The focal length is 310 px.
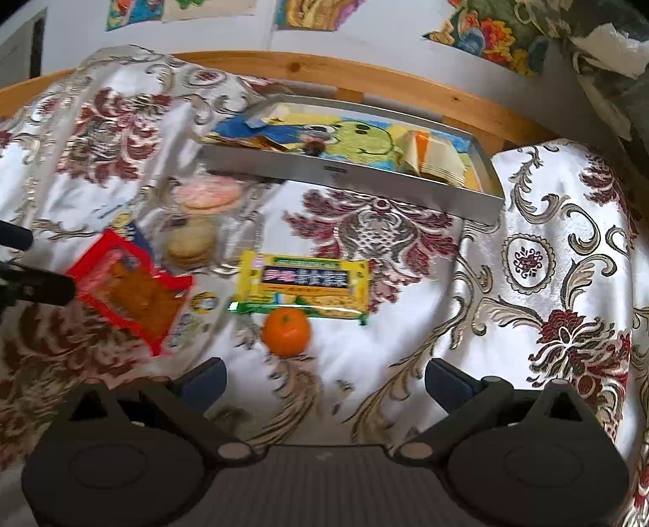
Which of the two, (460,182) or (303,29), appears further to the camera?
(303,29)

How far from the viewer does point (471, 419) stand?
0.060m

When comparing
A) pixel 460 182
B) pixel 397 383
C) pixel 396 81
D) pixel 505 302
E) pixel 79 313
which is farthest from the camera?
pixel 396 81

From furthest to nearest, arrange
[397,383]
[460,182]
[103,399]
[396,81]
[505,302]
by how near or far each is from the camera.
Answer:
[396,81] → [460,182] → [505,302] → [397,383] → [103,399]

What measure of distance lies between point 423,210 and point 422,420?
0.707 feet

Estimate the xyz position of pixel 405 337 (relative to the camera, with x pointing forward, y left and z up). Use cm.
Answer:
(22.2, -6.1, -5.4)

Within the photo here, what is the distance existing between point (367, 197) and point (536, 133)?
1.234 feet

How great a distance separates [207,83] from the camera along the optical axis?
1.277 feet

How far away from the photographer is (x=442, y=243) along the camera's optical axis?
0.279 m

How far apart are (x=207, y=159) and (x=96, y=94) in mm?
209

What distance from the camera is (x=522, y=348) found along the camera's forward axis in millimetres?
199

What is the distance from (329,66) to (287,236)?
14.50 inches

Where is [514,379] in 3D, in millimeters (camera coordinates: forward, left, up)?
(181, -137, -81)

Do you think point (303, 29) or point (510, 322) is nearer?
point (510, 322)

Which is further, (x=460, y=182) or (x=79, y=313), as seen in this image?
(x=460, y=182)

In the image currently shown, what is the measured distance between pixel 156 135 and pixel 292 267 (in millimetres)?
253

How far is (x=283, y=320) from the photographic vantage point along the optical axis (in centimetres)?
20.9

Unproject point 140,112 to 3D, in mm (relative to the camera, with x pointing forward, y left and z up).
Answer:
(321, 239, 204)

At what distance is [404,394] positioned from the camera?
16.3cm

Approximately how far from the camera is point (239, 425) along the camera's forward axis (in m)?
0.153

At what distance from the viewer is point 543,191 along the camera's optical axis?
307 millimetres

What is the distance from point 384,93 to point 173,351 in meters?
0.489

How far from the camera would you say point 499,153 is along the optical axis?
0.411 m
